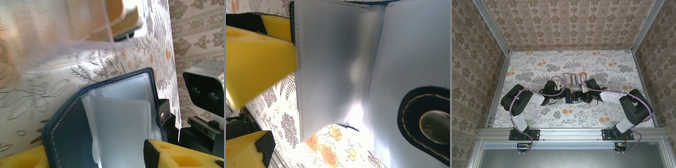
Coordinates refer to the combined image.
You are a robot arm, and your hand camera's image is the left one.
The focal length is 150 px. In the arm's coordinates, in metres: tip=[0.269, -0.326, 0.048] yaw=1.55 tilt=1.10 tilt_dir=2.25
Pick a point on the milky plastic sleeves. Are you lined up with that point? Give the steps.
Milky plastic sleeves: at (121, 130)
Spot straight below the gripper: (85, 143)
Gap right in the image ≈ 0.019 m
Gap up in the image ≈ 0.008 m
Image right, in the arm's axes = (cos(yaw), sin(yaw)) = (cos(1.55), sin(1.55)) = (0.021, 1.000)
Image up, in the arm's axes = (-sin(yaw), cos(yaw)) = (-1.000, 0.021)
Move = gap right × image right + gap up × image up = 0.019 × (0.021, 1.000) + 0.008 × (-1.000, 0.021) = (-0.008, 0.019) m
Target = tip + move = (0.269, -0.326) + (-0.008, 0.019) = (0.261, -0.307) m
Length of the move = √((-0.008)² + 0.019²) = 0.021 m
Lined up (within 0.02 m)? 0.021 ≥ 0.02, so no
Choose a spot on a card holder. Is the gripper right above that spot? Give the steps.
Card holder: at (71, 145)
Spot straight below the gripper: (85, 143)
Gap right in the image ≈ -0.017 m
Gap up in the image ≈ 0.002 m
Image right, in the arm's axes = (cos(yaw), sin(yaw)) = (cos(1.55), sin(1.55)) = (0.021, 1.000)
Image up, in the arm's axes = (-sin(yaw), cos(yaw)) = (-1.000, 0.021)
Move = gap right × image right + gap up × image up = -0.017 × (0.021, 1.000) + 0.002 × (-1.000, 0.021) = (-0.002, -0.017) m
Target = tip + move = (0.269, -0.326) + (-0.002, -0.017) = (0.267, -0.343) m
Length of the move = √((-0.002)² + (-0.017)²) = 0.017 m
Lined up (within 0.02 m)? 0.017 < 0.02, so yes
